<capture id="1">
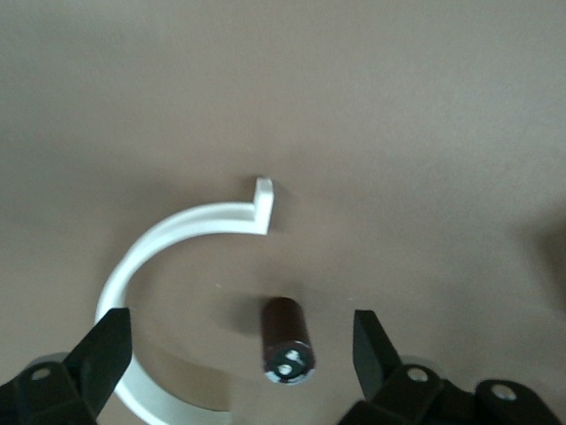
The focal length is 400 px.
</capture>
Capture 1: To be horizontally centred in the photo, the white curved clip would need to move right.
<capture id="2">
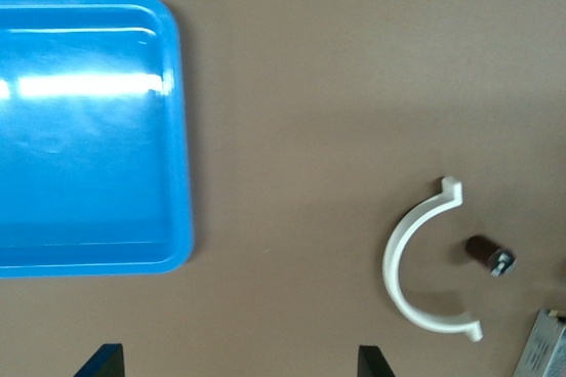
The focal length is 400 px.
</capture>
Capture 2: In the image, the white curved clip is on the right.
